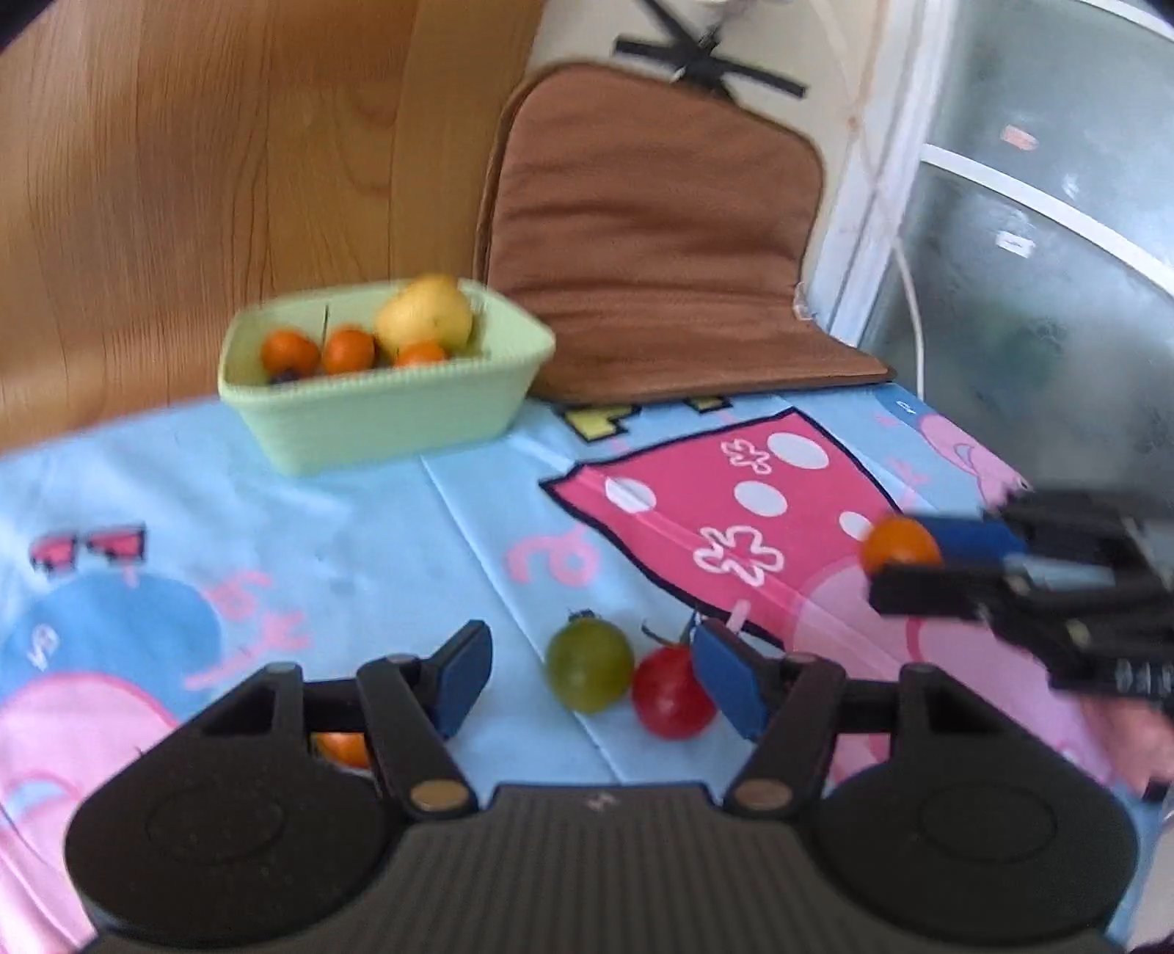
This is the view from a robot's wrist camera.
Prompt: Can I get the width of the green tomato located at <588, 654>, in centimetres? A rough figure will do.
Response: 3cm

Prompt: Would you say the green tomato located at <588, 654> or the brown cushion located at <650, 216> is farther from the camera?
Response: the brown cushion

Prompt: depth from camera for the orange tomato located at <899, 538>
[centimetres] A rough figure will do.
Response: 15cm

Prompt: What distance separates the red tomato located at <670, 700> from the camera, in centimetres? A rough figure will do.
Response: 16cm

